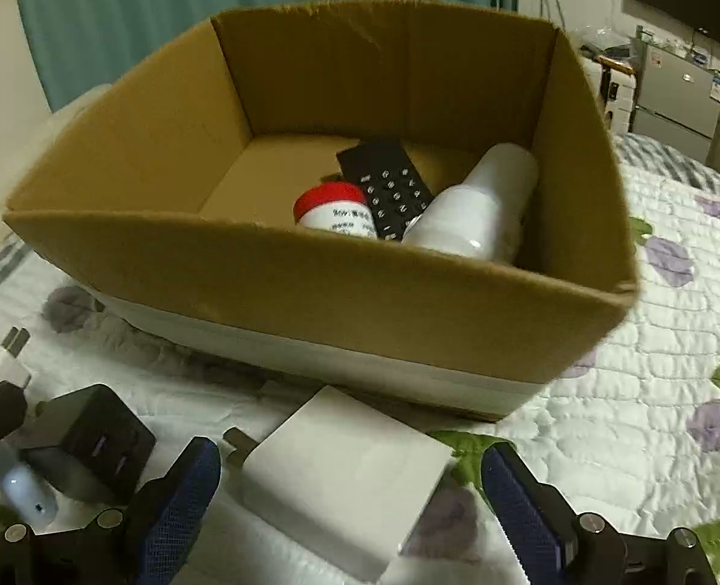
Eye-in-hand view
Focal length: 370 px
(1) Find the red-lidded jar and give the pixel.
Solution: column 335, row 211
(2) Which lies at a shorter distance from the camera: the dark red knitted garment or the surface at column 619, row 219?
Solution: no dark red knitted garment in view
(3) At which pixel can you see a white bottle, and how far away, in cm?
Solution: column 474, row 202, 13.6 centimeters
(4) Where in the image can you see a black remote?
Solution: column 386, row 187
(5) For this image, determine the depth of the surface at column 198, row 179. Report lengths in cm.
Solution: 22.7 centimeters
